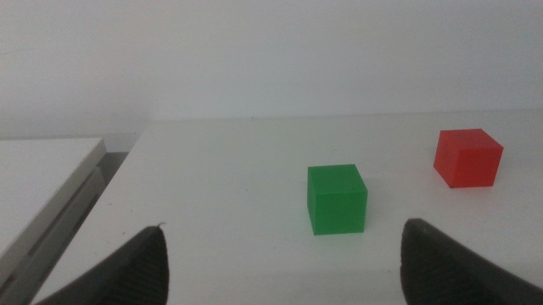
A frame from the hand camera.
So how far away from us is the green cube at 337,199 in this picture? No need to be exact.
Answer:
It's about 358 millimetres away.
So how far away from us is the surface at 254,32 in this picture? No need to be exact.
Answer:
It's about 584 millimetres away.
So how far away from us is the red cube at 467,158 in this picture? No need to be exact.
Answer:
It's about 424 millimetres away.
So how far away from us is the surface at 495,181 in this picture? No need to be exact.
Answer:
It's about 454 millimetres away.
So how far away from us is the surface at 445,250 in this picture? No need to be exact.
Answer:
It's about 93 millimetres away.
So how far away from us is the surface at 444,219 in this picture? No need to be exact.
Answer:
It's about 397 millimetres away.
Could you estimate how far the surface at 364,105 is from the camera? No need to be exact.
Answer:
It's about 642 millimetres away.
